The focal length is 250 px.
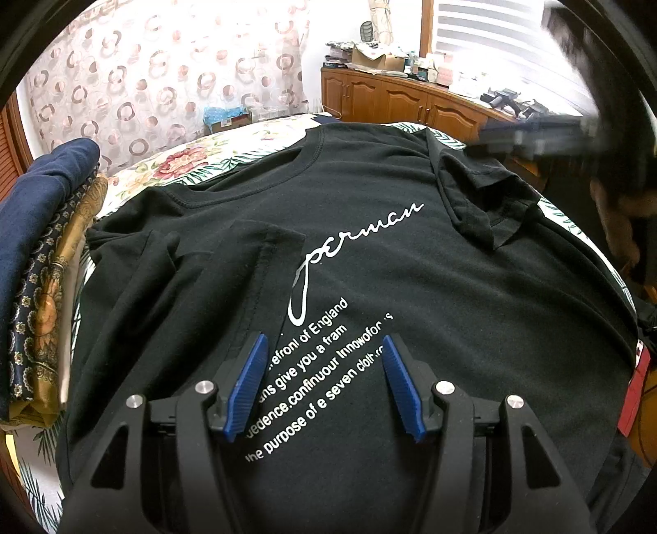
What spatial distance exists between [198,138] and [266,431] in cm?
207.5

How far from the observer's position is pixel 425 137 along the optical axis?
0.287 metres

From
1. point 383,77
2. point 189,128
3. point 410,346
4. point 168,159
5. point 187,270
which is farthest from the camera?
point 189,128

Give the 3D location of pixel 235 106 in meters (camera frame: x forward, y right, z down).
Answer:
(1.541, -0.699, -1.284)

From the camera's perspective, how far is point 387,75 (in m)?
1.236

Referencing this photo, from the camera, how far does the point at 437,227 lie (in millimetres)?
185

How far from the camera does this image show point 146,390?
94 mm

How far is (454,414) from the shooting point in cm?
6.0

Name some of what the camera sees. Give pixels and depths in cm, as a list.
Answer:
- bed (173, 160): 93.6 cm

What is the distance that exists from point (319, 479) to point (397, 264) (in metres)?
0.131

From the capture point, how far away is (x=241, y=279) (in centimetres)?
13.5

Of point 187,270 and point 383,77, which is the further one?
point 383,77

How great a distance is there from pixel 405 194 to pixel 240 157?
20.1 centimetres

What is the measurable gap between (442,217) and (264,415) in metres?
0.192

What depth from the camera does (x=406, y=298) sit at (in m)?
0.142

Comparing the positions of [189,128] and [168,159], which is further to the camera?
[189,128]

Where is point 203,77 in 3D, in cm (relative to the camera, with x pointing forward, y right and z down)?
(124.7, -89.2, -141.9)

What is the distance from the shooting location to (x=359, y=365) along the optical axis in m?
0.117
